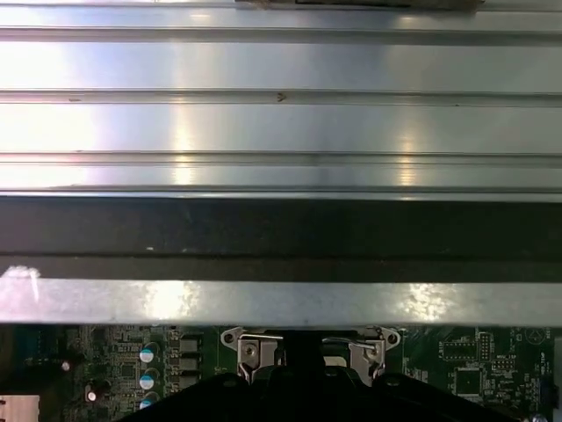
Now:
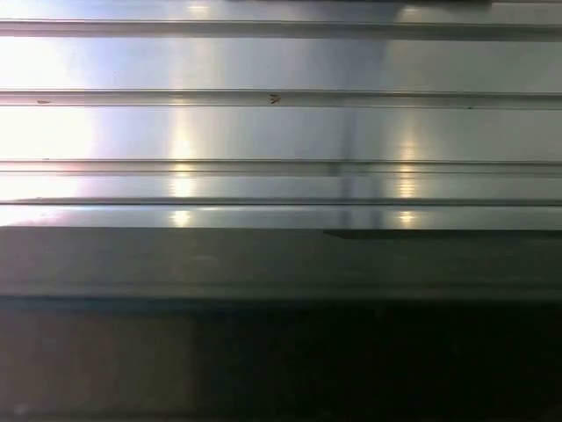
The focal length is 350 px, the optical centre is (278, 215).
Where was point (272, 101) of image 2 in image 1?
[278, 99]
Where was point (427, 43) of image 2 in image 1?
[418, 48]
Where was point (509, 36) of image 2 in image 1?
[491, 41]
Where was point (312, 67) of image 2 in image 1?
[315, 69]
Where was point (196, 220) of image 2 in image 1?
hidden
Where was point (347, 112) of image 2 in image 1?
[346, 109]
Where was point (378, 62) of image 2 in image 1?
[375, 65]
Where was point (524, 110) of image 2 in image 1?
[504, 107]
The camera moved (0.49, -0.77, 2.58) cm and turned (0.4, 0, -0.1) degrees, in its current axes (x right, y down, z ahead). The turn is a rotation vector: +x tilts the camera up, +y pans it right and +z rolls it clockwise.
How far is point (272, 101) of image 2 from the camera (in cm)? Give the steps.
Same point in image 1: (278, 99)
Lens distortion: small
With the camera's turn undone = (278, 99) rotated by (-0.4, 0, 0.1) degrees = (278, 102)
Disparity in x = 278 − 272 = 6 px, too small to triangulate
Depth ≈ 20.5 cm
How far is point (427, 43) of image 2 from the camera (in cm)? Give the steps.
Same point in image 1: (418, 48)
Lens distortion: small
With the camera's turn undone = (418, 48) rotated by (-0.4, 0, 0.1) degrees = (418, 51)
Disparity in x = 418 − 427 = -9 px, too small to triangulate
Depth ≈ 20.0 cm
